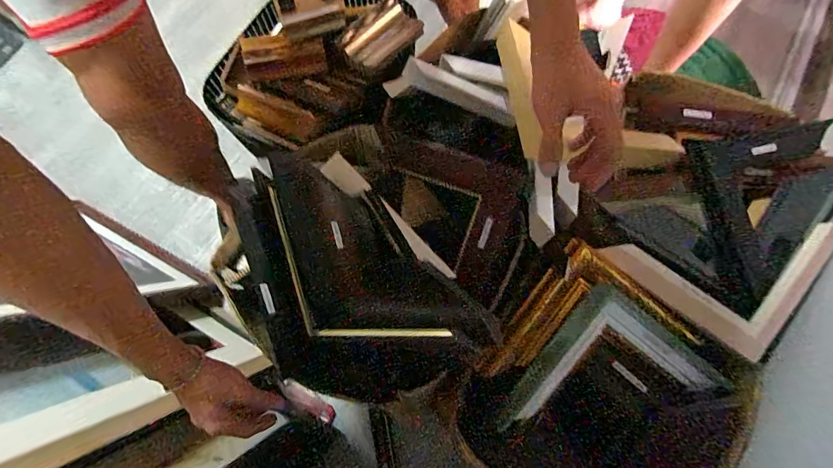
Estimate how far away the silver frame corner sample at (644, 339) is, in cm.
48.5
